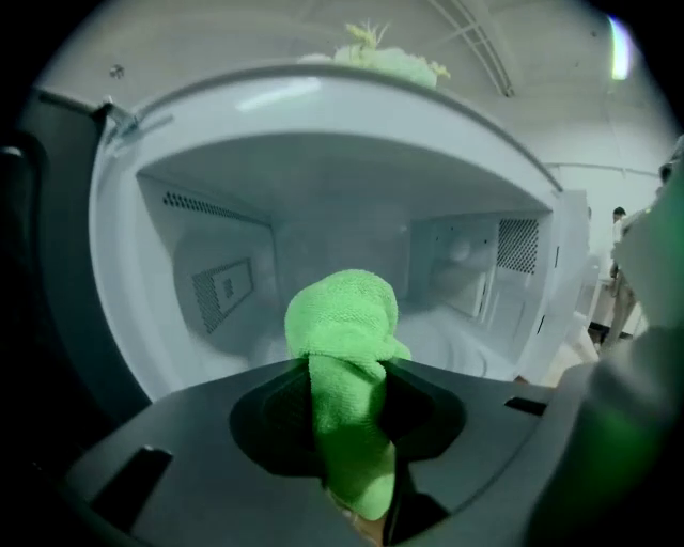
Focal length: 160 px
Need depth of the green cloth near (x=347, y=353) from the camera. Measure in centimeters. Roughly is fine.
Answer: approximately 7 cm
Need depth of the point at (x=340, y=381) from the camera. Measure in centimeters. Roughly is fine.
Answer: approximately 7 cm
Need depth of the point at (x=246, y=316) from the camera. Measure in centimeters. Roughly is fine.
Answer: approximately 20 cm
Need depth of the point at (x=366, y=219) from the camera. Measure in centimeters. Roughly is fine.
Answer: approximately 30 cm
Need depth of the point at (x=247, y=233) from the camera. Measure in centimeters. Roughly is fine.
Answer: approximately 20 cm
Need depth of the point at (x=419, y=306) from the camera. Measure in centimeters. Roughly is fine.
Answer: approximately 31 cm
